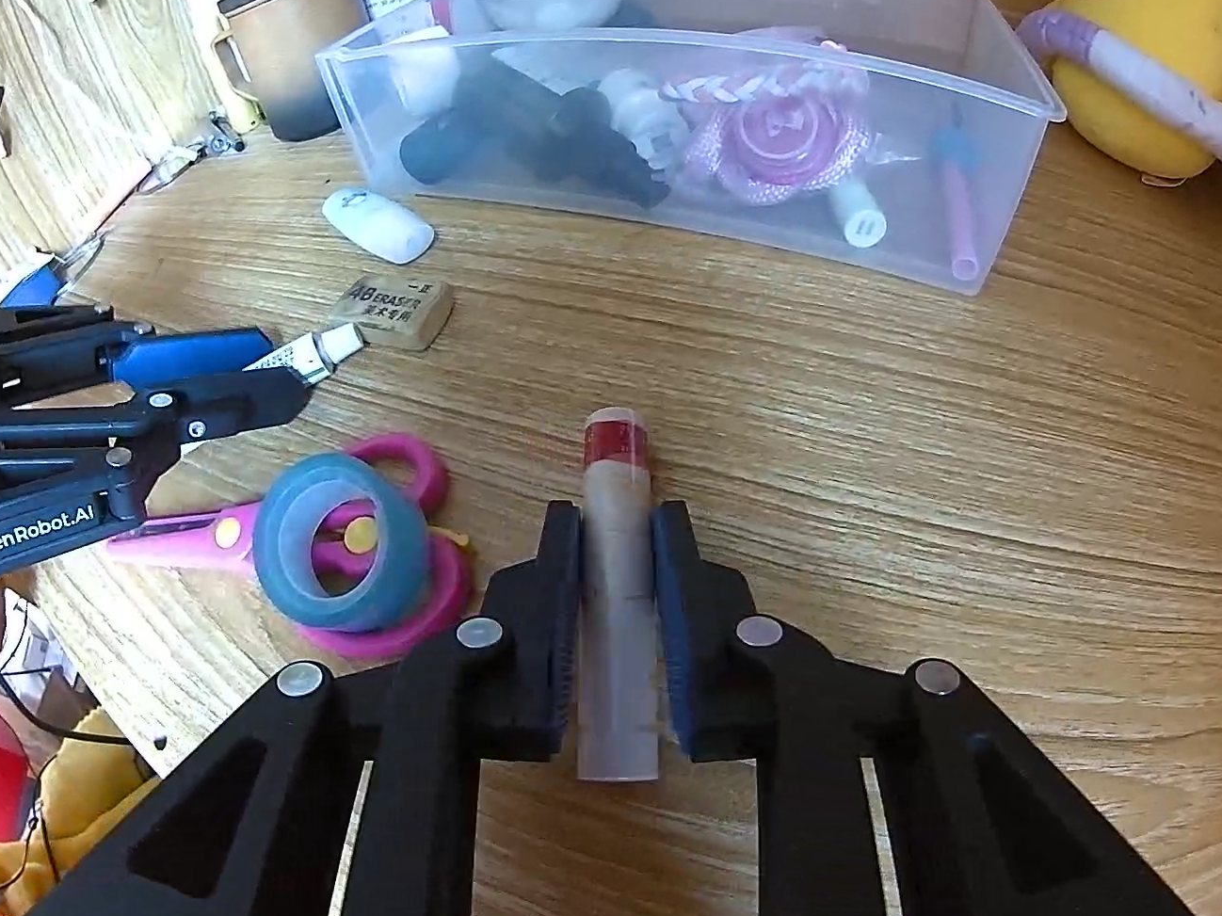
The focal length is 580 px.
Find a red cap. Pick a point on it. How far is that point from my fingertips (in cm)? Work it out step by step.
Where the fingertips would meet: at (614, 540), depth ≈ 12.9 cm
Red cap: at (618, 442), depth ≈ 13.0 cm
Ahead = object depth − fingertip depth = 13.0 − 12.9 = 0.1 cm
Right of the fingertips ≈ 0.1 cm
Down from the fingertips ≈ -2.2 cm
Total distance = √(ahead² + right² + down²) = √(0.1² + 0.1² + (-2.2)²) = 2.2 cm
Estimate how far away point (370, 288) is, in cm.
18.7
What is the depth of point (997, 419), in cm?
13.6
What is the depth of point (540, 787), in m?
0.10
